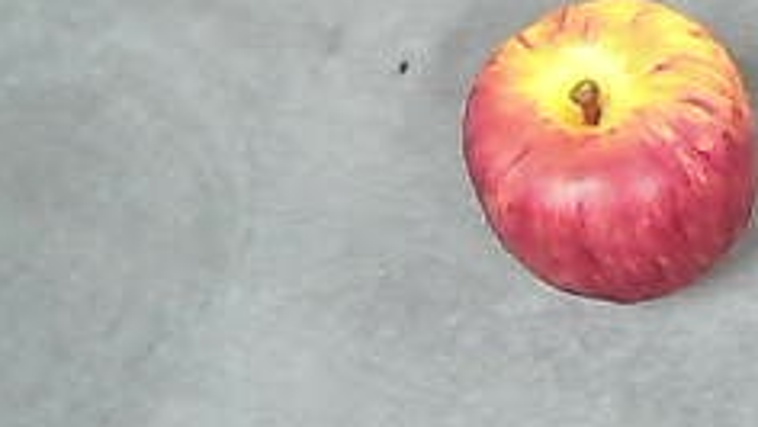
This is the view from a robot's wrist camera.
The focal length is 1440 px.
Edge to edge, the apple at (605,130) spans 6.7 cm.
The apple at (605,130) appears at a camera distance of 33.7 cm.
